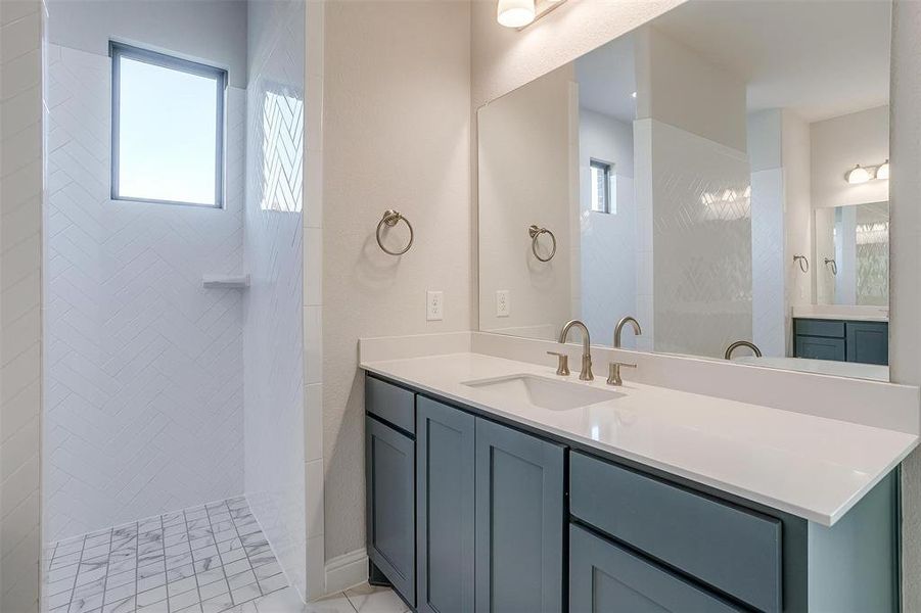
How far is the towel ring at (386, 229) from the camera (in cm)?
194.0
